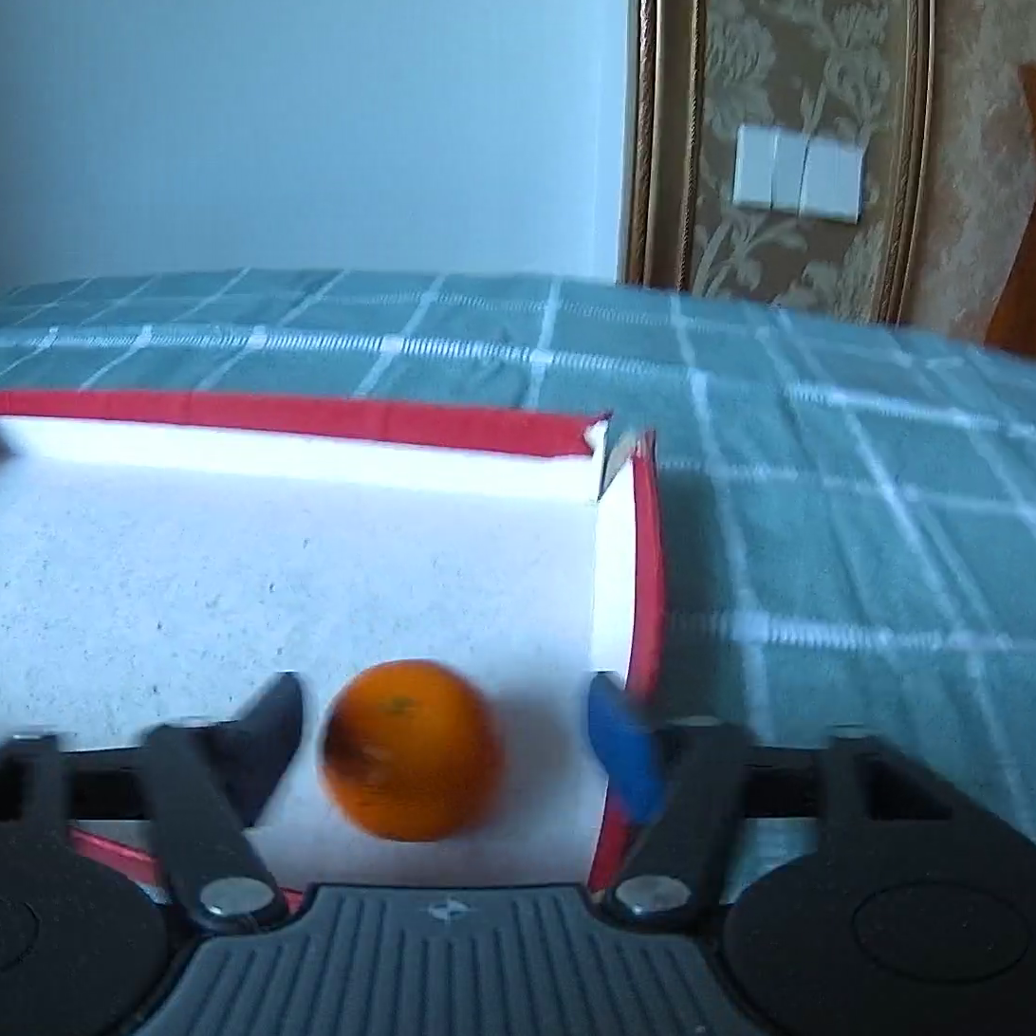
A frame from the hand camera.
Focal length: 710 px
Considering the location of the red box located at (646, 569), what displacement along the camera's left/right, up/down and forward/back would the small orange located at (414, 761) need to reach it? 2.5 inches to the right, 1.4 inches up, 2.1 inches forward.
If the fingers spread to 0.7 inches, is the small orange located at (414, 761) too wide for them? Yes.
